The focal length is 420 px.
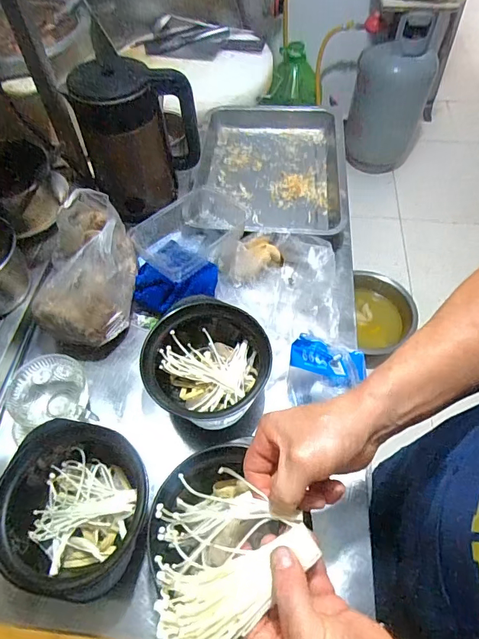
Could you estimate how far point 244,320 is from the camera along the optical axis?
0.589 m

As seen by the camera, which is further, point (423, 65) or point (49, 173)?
point (423, 65)

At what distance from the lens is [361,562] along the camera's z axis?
1.619 feet

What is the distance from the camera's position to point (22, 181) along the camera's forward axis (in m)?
0.681

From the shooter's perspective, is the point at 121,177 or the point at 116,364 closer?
the point at 116,364

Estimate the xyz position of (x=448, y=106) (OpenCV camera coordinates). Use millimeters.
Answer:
(1083, -1101, 2174)

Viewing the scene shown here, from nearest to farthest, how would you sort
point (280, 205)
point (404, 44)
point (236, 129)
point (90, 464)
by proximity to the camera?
point (90, 464), point (280, 205), point (236, 129), point (404, 44)

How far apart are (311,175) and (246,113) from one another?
22.5 cm

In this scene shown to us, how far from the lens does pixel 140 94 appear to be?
640mm

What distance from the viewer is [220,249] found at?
2.296ft

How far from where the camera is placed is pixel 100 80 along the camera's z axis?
2.154 feet

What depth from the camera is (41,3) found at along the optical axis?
31.99 inches

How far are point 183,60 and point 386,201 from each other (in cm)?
110.4

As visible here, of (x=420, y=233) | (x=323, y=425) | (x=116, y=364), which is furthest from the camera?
(x=420, y=233)

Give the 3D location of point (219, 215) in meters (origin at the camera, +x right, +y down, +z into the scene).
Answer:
(-0.037, -0.188, 0.762)

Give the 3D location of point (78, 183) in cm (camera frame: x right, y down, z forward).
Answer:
(-30.7, -26.0, 80.0)

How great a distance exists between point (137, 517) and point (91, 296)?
0.293m

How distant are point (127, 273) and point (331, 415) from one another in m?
0.430

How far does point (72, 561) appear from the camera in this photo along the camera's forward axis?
1.583 feet

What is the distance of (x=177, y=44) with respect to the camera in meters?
1.090

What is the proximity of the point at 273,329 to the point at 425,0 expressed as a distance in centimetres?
145.8

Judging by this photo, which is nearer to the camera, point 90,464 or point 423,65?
point 90,464

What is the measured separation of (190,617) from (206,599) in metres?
0.017
